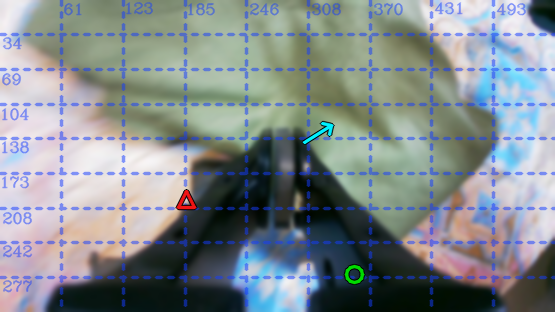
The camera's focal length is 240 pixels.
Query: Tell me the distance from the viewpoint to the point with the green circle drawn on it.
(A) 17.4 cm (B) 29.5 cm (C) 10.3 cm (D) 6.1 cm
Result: (D) 6.1 cm
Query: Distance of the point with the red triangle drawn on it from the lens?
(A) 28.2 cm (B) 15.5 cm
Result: (B) 15.5 cm
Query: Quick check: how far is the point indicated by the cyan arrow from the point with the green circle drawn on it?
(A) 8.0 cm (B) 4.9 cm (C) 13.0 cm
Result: (C) 13.0 cm
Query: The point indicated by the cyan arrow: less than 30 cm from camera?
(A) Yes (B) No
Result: (A) Yes
